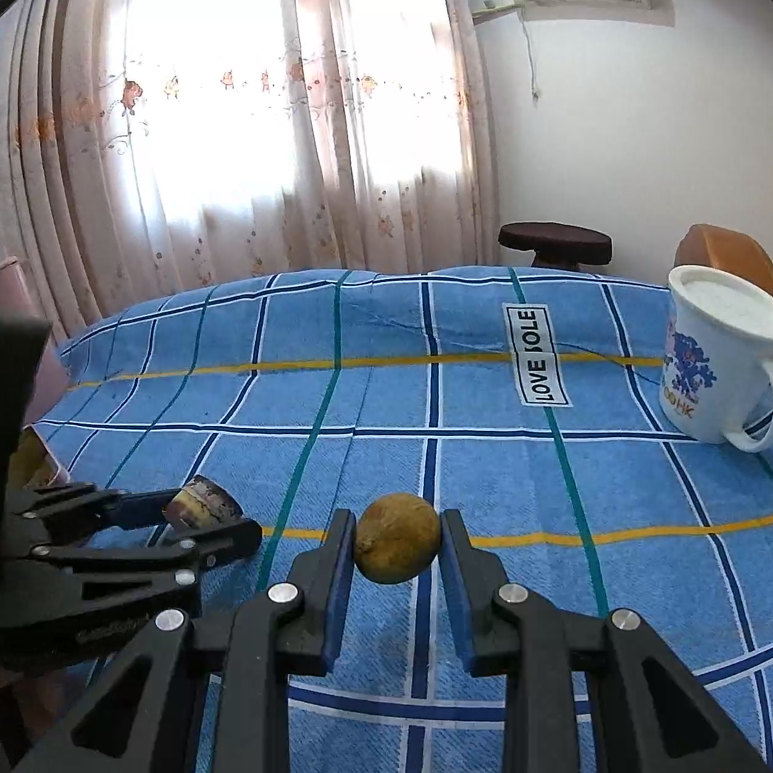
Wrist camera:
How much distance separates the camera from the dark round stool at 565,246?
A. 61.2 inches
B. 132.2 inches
A. 61.2 inches
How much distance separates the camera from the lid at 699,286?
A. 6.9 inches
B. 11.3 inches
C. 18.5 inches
A. 6.9 inches
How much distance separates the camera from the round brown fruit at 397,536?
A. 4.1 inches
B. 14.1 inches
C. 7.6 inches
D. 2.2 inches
A. 4.1 inches
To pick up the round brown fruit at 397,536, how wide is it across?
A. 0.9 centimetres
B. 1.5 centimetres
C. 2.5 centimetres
C. 2.5 centimetres
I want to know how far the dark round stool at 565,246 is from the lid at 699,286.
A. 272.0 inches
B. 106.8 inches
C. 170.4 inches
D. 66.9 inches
D. 66.9 inches
